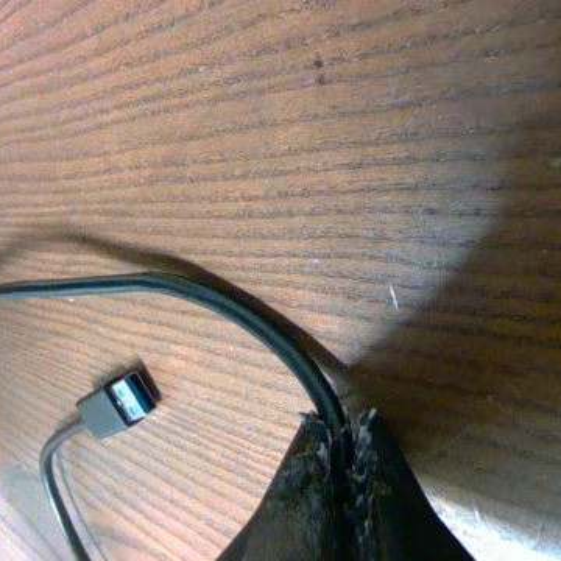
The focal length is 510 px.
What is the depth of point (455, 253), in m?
0.074
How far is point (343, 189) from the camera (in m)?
0.082
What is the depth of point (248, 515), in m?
0.135
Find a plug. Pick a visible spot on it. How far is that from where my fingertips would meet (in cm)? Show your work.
Where the fingertips would meet: at (331, 464), depth: about 9.5 cm
Plug: at (120, 402), depth: about 14.5 cm
Forward = object depth - fingertip depth = 14.5 - 9.5 = 5.0 cm
Right of the fingertips: about -6.1 cm
Down from the fingertips: about 0.1 cm
Distance = sqrt(forward^2 + right^2 + down^2) = sqrt(5.0^2 + (-6.1)^2 + 0.1^2) = 7.9 cm
